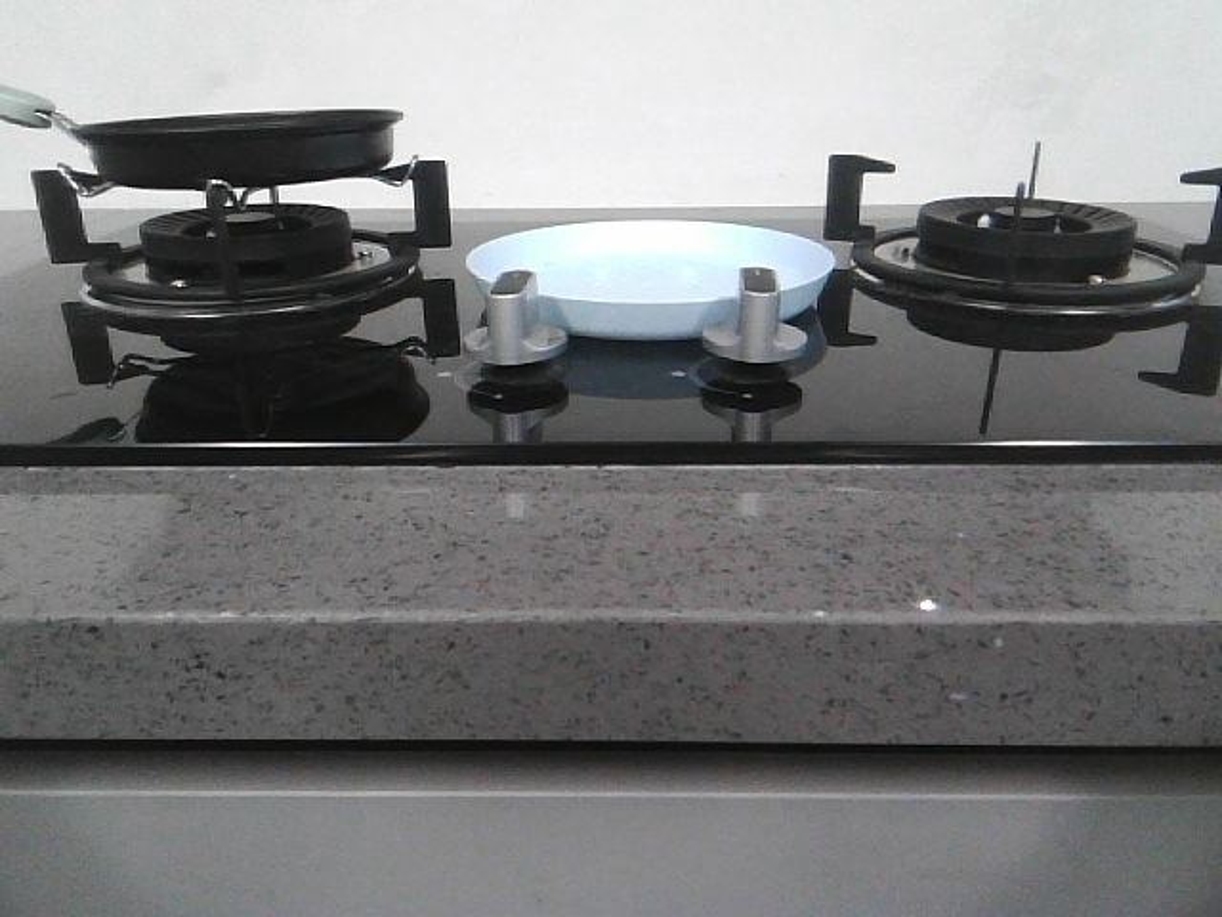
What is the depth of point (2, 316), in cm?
83.5
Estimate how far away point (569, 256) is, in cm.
54.6
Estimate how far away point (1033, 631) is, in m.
0.234
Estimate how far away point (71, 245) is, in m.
0.510
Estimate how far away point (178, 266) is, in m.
0.489
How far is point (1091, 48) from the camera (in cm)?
74.0
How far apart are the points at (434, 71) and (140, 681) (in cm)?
63.0
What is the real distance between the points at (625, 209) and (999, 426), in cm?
39.3
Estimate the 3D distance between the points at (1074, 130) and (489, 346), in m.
0.625
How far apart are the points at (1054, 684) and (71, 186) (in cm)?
52.3
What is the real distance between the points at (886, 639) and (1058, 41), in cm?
68.8
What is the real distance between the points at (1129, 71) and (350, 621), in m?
0.779
